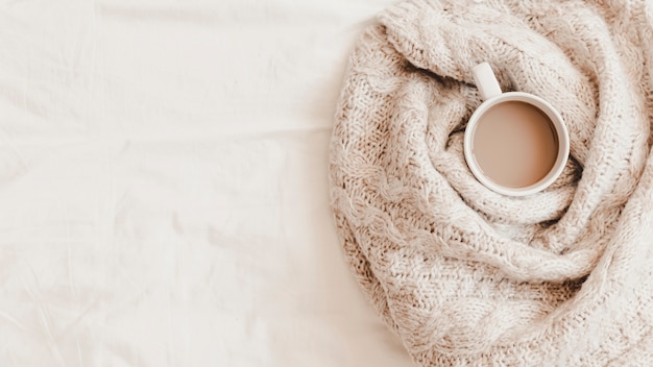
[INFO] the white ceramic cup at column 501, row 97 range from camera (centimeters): 78.5
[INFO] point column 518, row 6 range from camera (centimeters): 84.3
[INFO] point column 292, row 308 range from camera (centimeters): 83.4
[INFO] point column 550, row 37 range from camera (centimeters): 83.3
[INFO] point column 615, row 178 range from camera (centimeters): 78.7
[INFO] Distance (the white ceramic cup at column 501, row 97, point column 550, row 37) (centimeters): 9.0
